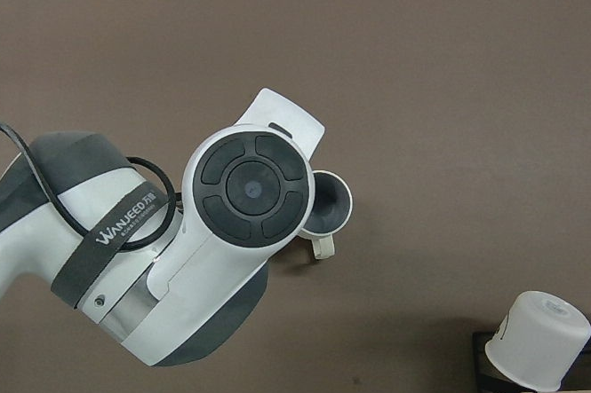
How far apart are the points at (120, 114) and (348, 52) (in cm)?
34.3
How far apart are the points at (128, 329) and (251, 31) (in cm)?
61.5
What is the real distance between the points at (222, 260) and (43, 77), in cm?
64.0
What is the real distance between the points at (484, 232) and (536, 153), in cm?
14.0
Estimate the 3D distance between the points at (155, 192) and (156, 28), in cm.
55.7
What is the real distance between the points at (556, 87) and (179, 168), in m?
0.555
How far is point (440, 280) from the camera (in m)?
0.847
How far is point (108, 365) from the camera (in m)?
0.841
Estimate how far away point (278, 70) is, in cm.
88.3
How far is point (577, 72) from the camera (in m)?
0.880
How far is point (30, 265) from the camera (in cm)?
38.9
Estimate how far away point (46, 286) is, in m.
0.847
